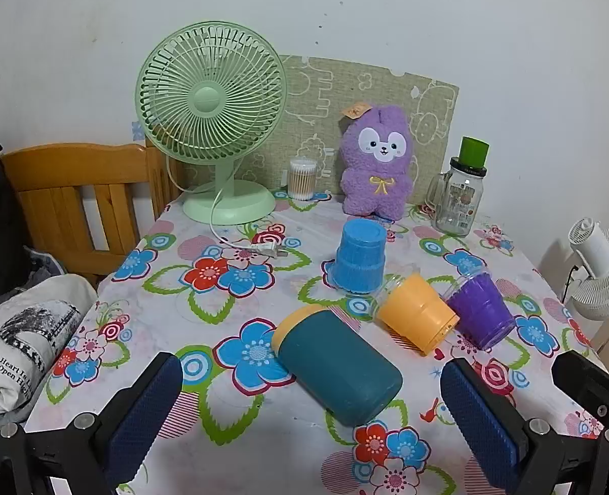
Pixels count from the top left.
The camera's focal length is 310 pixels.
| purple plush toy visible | Yes. |
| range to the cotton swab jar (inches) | 23.8 |
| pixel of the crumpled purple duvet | No crumpled purple duvet in view. |
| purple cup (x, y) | (483,310) |
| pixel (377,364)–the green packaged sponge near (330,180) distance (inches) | No green packaged sponge in view. |
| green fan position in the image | (210,114) |
